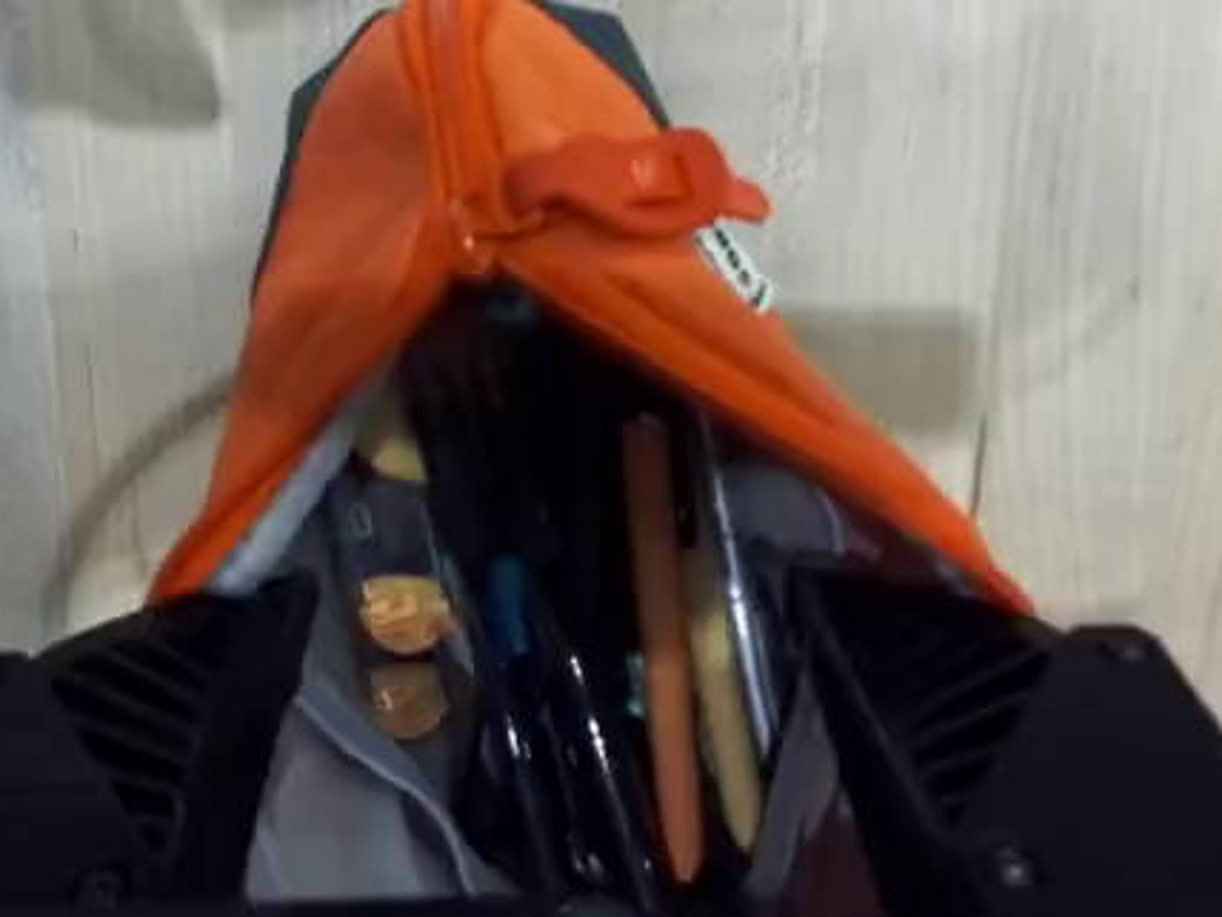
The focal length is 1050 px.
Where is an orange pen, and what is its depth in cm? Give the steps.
Pixel: (660, 658)
Edge pixels: (644, 417), (688, 881)
Apparent size = sqrt((688 - 644)**2 + (881 - 417)**2) = 466 px
Real size ~ 10.7 cm
Distance from the camera = focal length * real size / apparent size = 1050 * 10.7 / 466 = 24.1 cm
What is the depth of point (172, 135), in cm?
24.4
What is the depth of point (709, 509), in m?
0.223
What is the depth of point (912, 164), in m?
0.246
